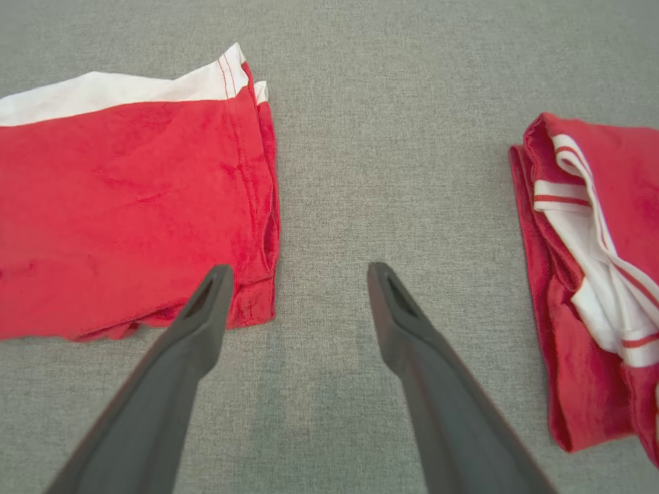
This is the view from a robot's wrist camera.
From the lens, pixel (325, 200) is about 21.0 cm away.
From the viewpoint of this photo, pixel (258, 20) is 25.7 cm away.
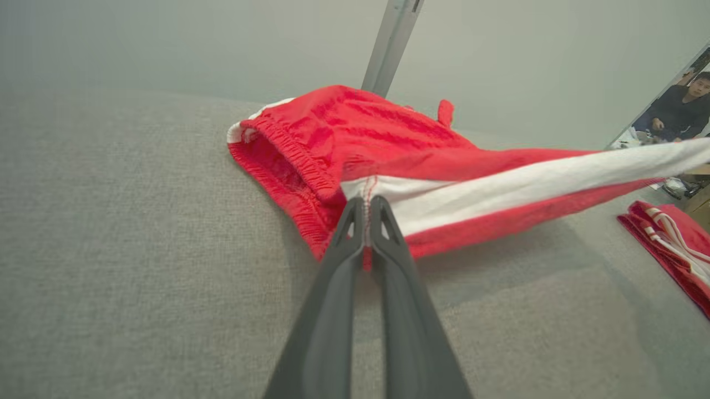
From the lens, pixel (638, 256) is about 32.9 cm away.
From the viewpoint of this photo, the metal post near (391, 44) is 59.3 cm away.
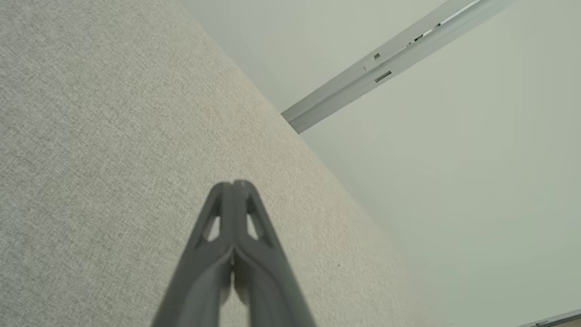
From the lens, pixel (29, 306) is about 14.7 cm away.
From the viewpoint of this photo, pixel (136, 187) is 22.3 cm away.
